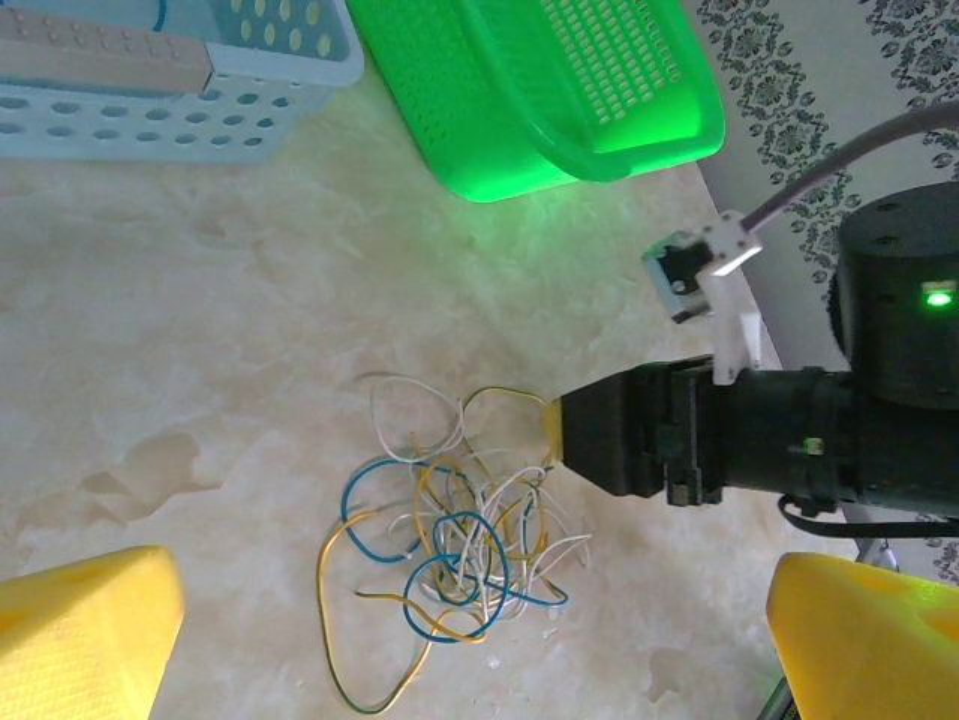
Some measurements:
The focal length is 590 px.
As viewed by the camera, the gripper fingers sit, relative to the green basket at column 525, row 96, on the left.
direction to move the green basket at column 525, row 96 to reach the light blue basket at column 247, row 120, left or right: left
